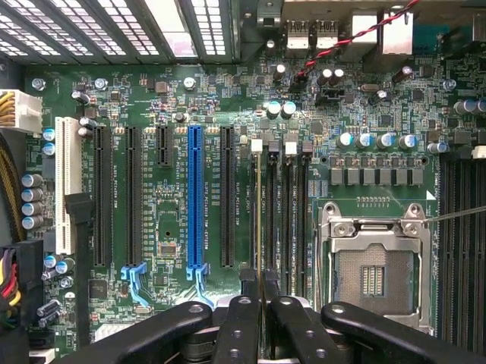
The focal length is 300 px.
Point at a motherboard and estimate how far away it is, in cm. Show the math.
Position in the image: (216, 171)
Opposite edges: (41, 211), (439, 195)
Size in pixels = sqrt((439 - 41)**2 + (211 - 195)**2) = 398 px
Real size ~ 26.5 cm
Distance from the camera = focal length * real size / size in pixels = 300 * 26.5 / 398 = 20.0 cm
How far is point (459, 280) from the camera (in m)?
0.19
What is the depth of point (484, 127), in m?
0.20
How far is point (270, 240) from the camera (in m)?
0.20
